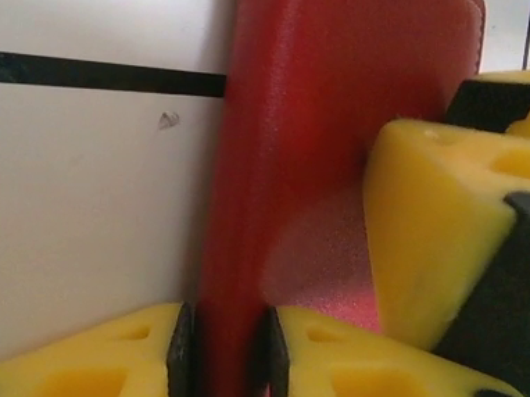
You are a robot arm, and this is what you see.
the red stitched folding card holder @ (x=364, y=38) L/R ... right
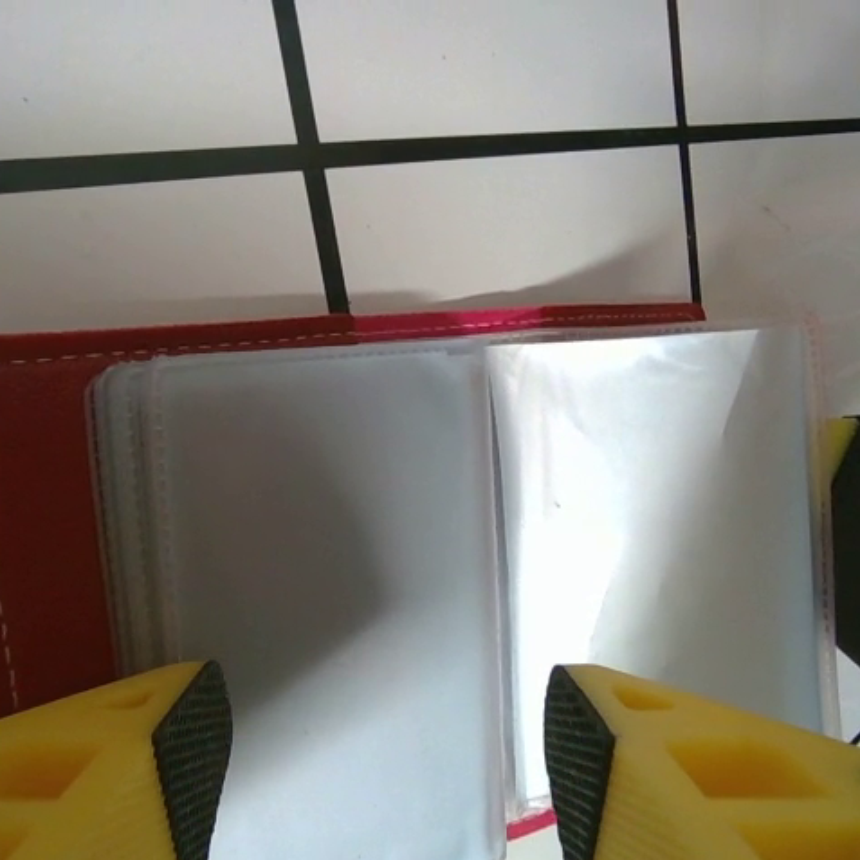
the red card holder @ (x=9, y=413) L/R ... left
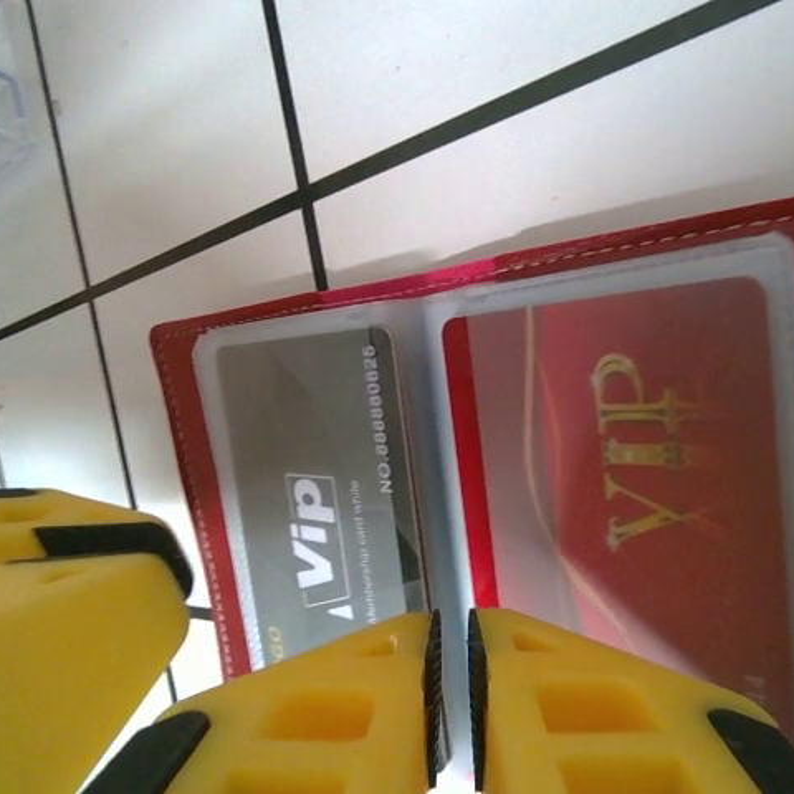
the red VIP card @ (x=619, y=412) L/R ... right
